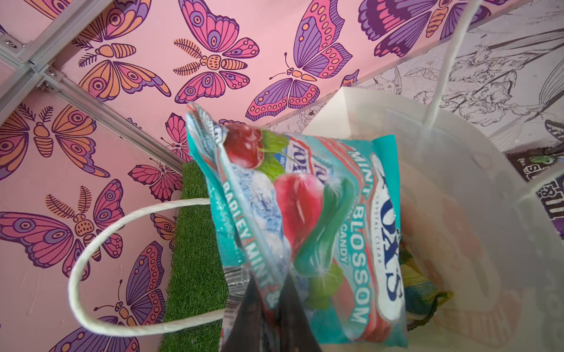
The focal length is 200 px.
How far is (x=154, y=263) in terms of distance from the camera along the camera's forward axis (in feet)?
1.673

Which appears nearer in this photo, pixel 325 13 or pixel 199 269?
pixel 325 13

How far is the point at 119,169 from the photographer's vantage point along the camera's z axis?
50.6 cm

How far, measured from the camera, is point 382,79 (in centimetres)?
47.9

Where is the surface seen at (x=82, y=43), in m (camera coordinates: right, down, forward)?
(-0.377, -0.240, 0.391)

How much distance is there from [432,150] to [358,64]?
1.463 feet

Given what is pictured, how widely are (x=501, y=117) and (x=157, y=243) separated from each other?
77.9 cm

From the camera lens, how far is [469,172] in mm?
126

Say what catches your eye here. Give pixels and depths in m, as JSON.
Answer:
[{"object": "tall white paper bag", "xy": [458, 170], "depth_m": 0.133}]

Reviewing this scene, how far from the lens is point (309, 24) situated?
16.58 inches

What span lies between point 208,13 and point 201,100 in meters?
0.191

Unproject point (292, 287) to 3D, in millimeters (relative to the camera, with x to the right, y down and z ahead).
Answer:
(8, 45, 82)

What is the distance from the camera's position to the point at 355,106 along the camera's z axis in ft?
0.521

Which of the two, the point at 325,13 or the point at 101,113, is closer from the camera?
the point at 325,13

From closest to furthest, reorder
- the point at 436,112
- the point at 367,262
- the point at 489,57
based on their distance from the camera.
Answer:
the point at 367,262, the point at 436,112, the point at 489,57

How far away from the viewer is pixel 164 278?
20.55 inches

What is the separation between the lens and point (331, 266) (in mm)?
98

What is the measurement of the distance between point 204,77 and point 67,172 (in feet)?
1.123
